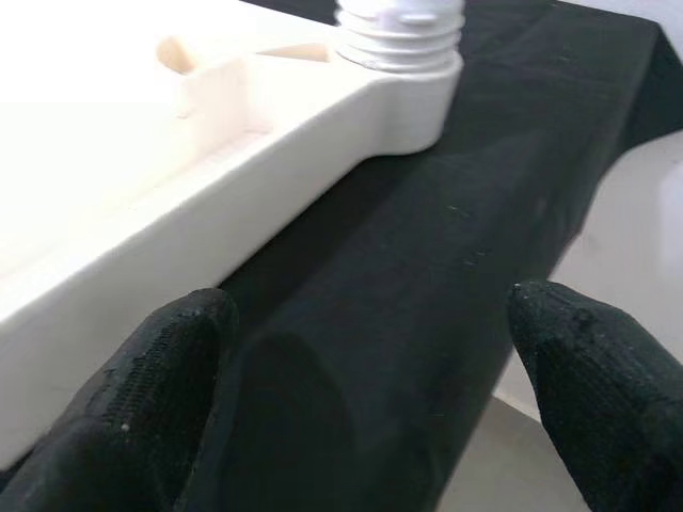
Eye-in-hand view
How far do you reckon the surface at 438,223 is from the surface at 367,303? approximately 5.5 centimeters
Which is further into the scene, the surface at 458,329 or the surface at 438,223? the surface at 438,223
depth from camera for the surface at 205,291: approximately 9.4 centimeters
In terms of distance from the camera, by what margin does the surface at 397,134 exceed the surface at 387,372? approximately 6.9 centimeters
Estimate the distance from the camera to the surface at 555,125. approximately 24.9 centimeters
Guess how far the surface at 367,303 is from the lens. approximately 15.3 centimeters
